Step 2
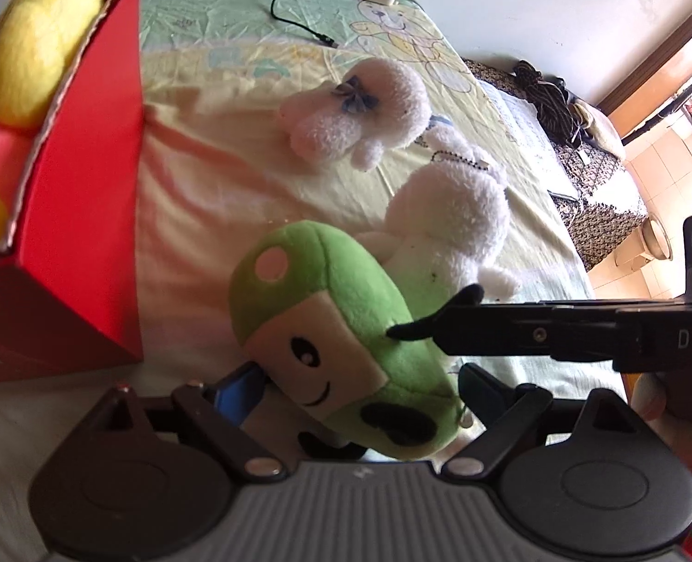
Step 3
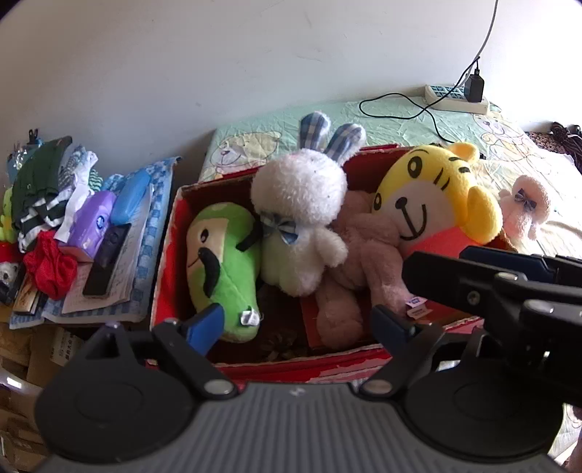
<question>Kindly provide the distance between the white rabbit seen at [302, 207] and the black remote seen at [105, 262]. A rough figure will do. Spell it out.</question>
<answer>Forty-three centimetres.</answer>
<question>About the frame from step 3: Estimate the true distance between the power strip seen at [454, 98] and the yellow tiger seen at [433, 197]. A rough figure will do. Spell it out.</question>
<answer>Fifty-one centimetres.</answer>
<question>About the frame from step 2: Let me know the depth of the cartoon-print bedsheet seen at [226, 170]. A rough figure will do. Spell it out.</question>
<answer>Twenty-two centimetres.</answer>
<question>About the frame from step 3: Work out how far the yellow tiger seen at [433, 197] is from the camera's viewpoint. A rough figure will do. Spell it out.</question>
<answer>Twenty centimetres.</answer>
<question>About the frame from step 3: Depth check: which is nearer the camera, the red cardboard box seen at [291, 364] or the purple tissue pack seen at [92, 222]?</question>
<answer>The red cardboard box.</answer>
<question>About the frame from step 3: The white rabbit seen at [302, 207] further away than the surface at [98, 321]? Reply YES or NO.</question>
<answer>NO.</answer>
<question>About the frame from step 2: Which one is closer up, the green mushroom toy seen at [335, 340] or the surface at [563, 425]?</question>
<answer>The surface at [563, 425].</answer>
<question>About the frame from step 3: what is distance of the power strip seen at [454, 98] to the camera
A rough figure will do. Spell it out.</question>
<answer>Fifty-one centimetres.</answer>
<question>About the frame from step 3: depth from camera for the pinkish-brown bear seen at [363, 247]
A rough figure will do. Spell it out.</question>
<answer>Twenty-two centimetres.</answer>
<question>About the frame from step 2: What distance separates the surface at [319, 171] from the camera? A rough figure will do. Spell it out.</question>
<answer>Twenty-five centimetres.</answer>
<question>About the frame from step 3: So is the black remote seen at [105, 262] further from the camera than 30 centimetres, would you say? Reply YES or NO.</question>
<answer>YES.</answer>
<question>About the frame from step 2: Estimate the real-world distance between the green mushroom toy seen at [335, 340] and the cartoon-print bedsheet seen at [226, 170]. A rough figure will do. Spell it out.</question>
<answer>Sixteen centimetres.</answer>
